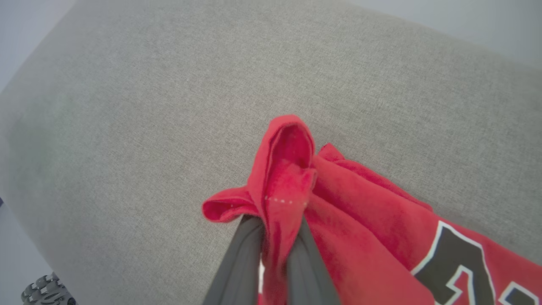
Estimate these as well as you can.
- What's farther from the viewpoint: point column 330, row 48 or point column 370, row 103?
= point column 330, row 48
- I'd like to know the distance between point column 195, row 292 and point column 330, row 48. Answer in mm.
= 279
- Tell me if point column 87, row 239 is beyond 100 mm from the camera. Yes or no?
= yes
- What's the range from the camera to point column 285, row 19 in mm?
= 260
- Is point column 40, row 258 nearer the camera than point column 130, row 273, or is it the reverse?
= point column 130, row 273
